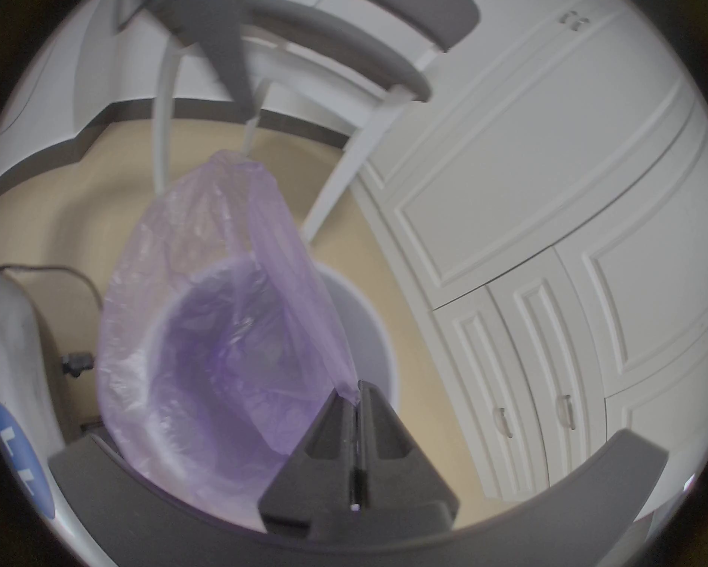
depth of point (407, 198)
Around 586 mm.
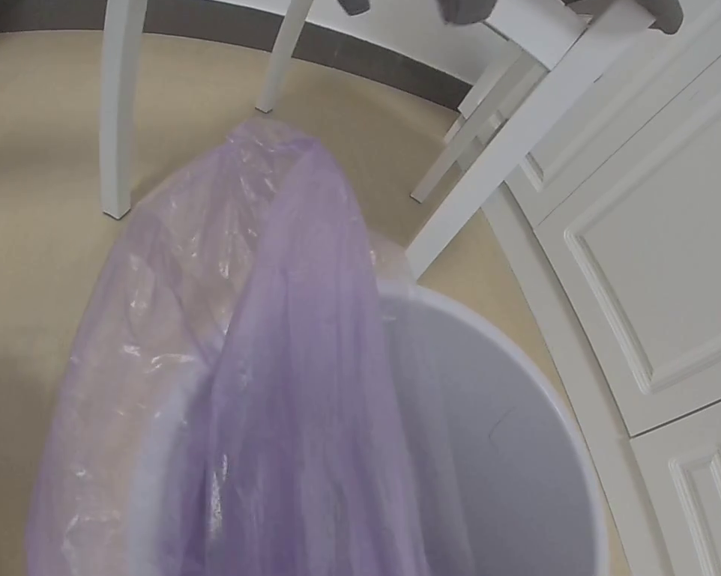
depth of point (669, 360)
Around 435 mm.
